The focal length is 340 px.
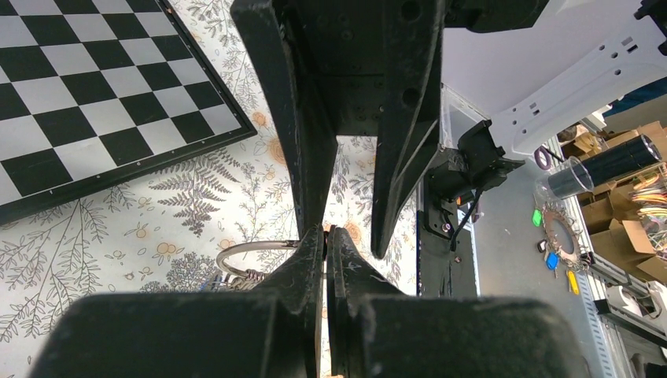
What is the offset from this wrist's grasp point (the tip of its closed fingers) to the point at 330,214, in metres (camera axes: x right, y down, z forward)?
(-0.004, 0.010, 0.302)

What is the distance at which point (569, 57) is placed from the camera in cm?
70.2

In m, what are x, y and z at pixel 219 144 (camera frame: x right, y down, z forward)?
(-0.132, -0.055, 0.384)

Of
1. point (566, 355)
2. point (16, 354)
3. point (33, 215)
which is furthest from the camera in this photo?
point (33, 215)

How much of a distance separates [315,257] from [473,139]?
0.470 meters

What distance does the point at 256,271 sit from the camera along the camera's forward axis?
0.347 meters

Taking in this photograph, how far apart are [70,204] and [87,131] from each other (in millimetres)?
69

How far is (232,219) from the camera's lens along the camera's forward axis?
37.4 centimetres

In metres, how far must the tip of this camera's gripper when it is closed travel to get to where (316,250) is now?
0.041

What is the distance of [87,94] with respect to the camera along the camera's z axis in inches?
12.87

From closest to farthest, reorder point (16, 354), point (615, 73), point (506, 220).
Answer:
1. point (16, 354)
2. point (615, 73)
3. point (506, 220)

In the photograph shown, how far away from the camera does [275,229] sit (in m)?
0.397

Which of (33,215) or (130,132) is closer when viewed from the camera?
(33,215)

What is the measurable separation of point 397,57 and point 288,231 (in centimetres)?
30.3

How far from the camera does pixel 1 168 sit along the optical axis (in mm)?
267

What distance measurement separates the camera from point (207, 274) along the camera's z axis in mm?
336

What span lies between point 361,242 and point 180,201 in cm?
23.1

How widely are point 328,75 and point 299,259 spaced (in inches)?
4.21

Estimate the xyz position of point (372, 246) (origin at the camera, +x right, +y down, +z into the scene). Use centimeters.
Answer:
(1.8, 2.6, 16.7)

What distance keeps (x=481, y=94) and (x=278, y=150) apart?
58.3 cm

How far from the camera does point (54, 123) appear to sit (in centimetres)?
30.1

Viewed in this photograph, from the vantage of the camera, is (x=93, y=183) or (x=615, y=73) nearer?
(x=93, y=183)

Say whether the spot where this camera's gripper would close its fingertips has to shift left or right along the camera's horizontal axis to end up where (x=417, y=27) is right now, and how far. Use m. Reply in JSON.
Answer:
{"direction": "right", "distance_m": 0.032}

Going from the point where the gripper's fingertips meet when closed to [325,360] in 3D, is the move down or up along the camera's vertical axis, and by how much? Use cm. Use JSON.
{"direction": "down", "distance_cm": 2.1}

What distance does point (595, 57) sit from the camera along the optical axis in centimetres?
36.6

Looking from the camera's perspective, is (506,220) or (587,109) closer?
(587,109)

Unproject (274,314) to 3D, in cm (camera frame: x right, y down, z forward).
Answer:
(-0.6, 1.3, 3.6)
